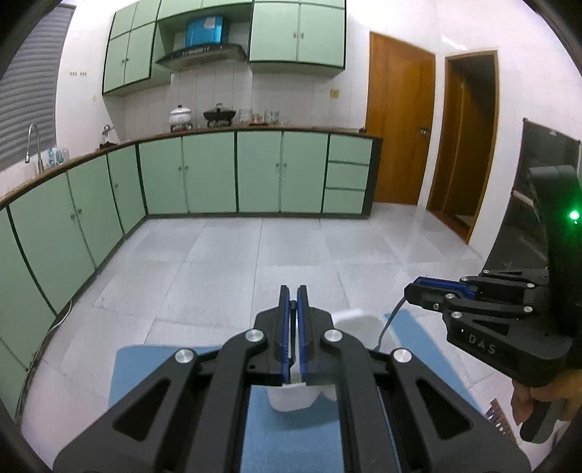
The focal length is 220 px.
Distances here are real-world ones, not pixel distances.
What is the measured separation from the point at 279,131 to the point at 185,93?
4.068ft

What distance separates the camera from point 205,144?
1.612 metres

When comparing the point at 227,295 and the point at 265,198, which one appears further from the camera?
the point at 265,198

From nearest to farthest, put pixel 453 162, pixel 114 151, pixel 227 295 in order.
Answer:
pixel 227 295, pixel 114 151, pixel 453 162

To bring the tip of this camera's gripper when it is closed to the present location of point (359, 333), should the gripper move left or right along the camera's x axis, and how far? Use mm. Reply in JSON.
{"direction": "right", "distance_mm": 80}

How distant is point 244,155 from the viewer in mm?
1687

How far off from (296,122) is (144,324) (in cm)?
213.4

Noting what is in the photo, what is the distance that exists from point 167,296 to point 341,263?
108.6 cm

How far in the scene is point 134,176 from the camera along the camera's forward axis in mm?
1574

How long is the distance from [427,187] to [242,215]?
2249 millimetres

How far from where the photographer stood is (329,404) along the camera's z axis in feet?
0.823

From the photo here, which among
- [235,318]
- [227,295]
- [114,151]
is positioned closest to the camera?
[235,318]

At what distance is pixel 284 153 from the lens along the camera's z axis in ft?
5.573

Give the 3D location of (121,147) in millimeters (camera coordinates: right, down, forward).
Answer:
(-1399, -747, 1312)

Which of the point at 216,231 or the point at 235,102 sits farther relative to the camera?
the point at 235,102

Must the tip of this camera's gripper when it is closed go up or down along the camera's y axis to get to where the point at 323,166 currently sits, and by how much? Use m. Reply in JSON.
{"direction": "up", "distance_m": 0.631}

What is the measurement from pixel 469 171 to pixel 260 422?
10.706 feet

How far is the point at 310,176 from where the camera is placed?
5.935ft

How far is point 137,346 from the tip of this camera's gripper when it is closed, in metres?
0.358

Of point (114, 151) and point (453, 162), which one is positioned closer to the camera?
point (114, 151)

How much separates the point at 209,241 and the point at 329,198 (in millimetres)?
1063

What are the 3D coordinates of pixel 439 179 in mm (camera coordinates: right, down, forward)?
(1834, -736, 2285)

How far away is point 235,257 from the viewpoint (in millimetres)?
1433

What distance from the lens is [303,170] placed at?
70.03 inches

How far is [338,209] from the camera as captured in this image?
1.977 metres

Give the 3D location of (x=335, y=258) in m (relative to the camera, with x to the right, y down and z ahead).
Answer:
(0.290, 0.134, 1.478)

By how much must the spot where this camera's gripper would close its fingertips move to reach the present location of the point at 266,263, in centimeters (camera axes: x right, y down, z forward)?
(-16.5, 12.5, 126.6)
